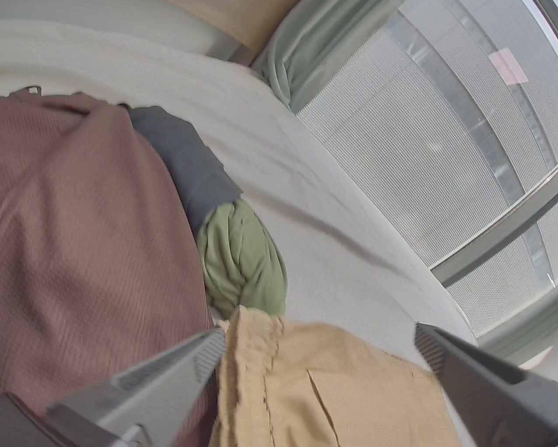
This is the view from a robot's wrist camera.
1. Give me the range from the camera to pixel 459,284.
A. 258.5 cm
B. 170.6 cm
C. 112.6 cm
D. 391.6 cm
C
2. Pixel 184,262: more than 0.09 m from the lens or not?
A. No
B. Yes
B
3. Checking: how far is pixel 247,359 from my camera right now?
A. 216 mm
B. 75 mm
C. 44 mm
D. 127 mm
D
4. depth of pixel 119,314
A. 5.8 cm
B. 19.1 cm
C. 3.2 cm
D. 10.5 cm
D
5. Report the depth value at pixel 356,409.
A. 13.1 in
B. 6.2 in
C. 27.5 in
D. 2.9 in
B
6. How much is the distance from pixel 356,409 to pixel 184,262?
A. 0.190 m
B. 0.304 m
A
